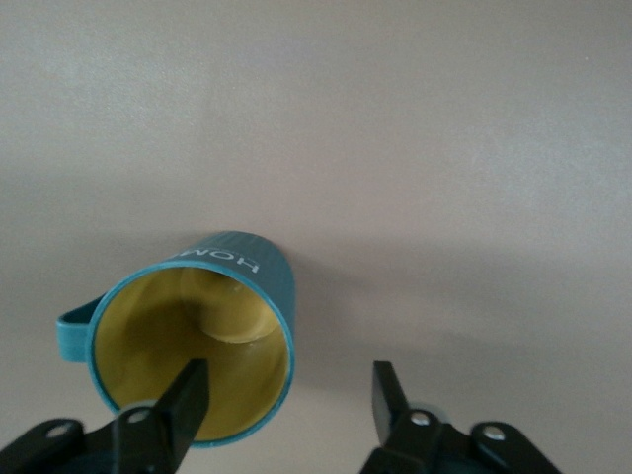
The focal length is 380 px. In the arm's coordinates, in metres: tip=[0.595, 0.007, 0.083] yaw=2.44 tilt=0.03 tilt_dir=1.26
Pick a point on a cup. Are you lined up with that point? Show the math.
Cup: at (215, 303)
Spot straight below the gripper: (293, 377)
Gap right in the picture: about -0.054 m
Gap up in the picture: about 0.007 m
Picture right, in the arm's axes = (cos(yaw), sin(yaw)) = (cos(2.44), sin(2.44)) = (-0.764, 0.645)
Picture up, in the arm's axes = (-sin(yaw), cos(yaw)) = (-0.645, -0.764)
Move = gap right * picture right + gap up * picture up = -0.054 * (-0.764, 0.645) + 0.007 * (-0.645, -0.764) = (0.037, -0.040) m
Target = tip + move = (0.595, 0.007) + (0.037, -0.040) = (0.632, -0.033) m
Distance to move = sqrt(0.037^2 + (-0.040)^2) = 0.054 m
Lined up (within 0.02 m)? 0.054 >= 0.02, so no
